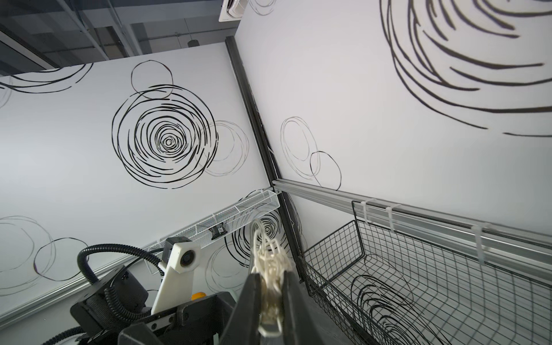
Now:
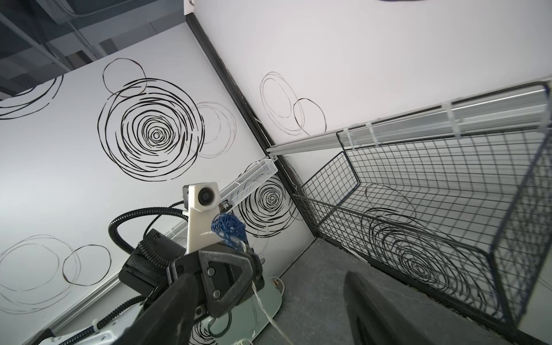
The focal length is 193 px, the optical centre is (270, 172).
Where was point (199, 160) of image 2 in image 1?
[204, 176]
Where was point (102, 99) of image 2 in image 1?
[125, 94]
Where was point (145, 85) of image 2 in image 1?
[170, 91]
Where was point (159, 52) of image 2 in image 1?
[192, 64]
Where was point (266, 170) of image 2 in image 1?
[268, 202]
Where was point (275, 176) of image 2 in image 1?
[275, 209]
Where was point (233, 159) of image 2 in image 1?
[238, 183]
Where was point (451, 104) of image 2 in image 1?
[481, 231]
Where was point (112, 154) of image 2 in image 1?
[120, 151]
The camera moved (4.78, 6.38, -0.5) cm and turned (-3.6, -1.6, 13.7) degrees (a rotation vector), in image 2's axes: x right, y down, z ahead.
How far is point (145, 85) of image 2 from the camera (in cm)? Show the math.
Match in image 1: (170, 91)
Lens distortion: small, but non-square pixels can throw off triangulation
Estimated depth ≈ 64.6 cm
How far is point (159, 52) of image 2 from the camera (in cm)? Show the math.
Match in image 1: (192, 64)
Lens distortion: small, but non-square pixels can throw off triangulation
Estimated depth ≈ 66.1 cm
